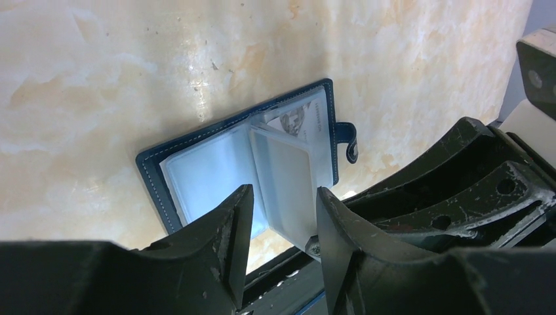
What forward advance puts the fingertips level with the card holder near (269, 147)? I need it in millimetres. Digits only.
40

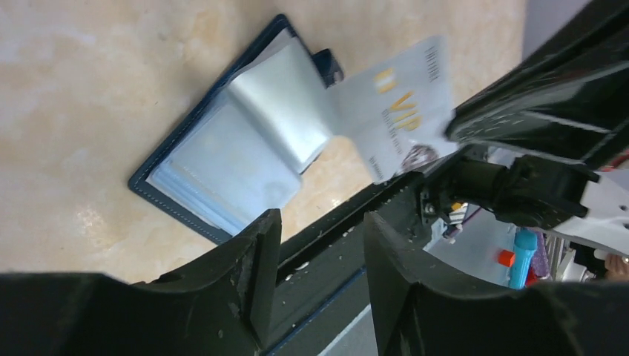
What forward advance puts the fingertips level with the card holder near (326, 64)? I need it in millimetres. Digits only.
144

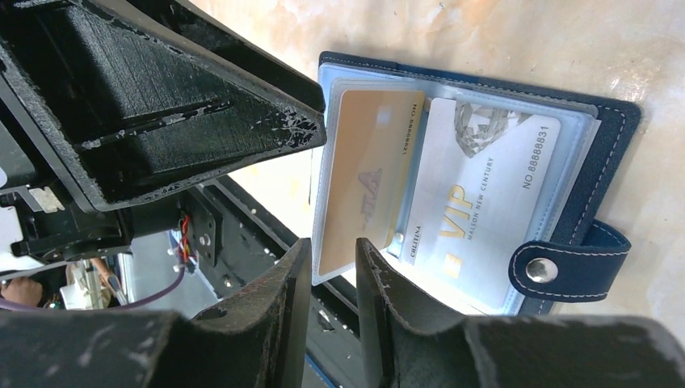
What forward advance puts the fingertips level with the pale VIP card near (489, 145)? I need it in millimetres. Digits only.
29

